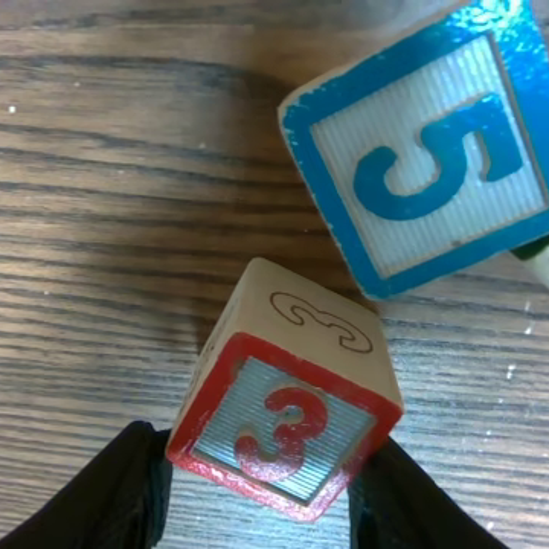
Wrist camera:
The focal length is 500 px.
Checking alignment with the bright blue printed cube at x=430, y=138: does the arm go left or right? right
